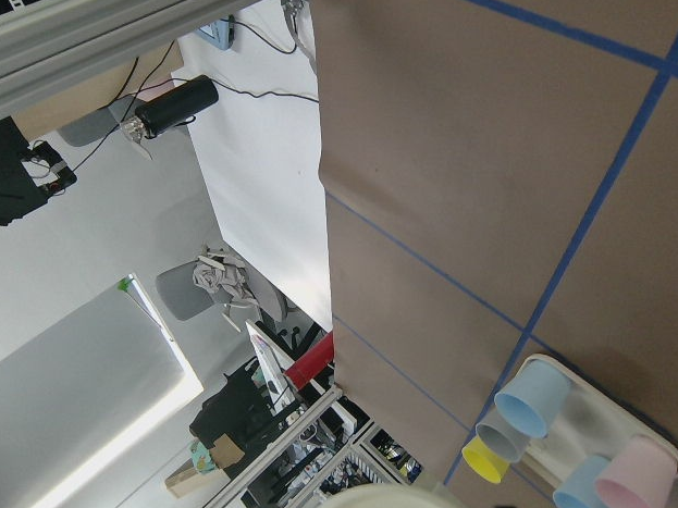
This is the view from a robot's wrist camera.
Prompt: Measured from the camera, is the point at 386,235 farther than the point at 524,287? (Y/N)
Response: Y

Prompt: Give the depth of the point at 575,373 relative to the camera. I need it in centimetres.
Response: 66.6

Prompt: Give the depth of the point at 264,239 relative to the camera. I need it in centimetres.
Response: 153.2

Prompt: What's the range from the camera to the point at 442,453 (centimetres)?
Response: 119.1

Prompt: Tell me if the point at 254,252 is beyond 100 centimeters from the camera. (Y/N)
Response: Y

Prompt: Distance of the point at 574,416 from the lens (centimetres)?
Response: 72.2

